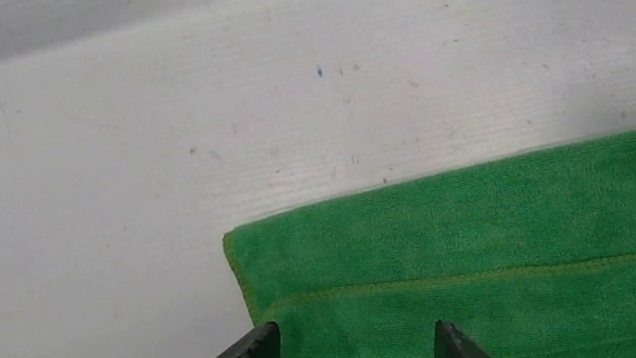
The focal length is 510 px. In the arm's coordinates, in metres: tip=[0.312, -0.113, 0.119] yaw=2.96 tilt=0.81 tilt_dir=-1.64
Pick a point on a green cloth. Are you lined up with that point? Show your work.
Green cloth: pixel (617, 266)
Going straight down, the gripper lands at: (391, 286)
Offset right in the picture ≈ 0.109 m
Offset up in the picture ≈ 0.011 m
Picture right, in the arm's axes = (cos(yaw), sin(yaw)) = (cos(2.96), sin(2.96)) = (-0.984, 0.181)
Picture up, in the arm's axes = (-sin(yaw), cos(yaw)) = (-0.181, -0.984)
Move = offset right × picture right + offset up × picture up = 0.109 × (-0.984, 0.181) + 0.011 × (-0.181, -0.984) = (-0.109, 0.009) m
New position = tip + move = (0.312, -0.113) + (-0.109, 0.009) = (0.203, -0.104) m
Length of the move = √((-0.109)² + 0.009²) = 0.109 m
Lined up (within 0.02 m)? 0.109 ≥ 0.02, so no
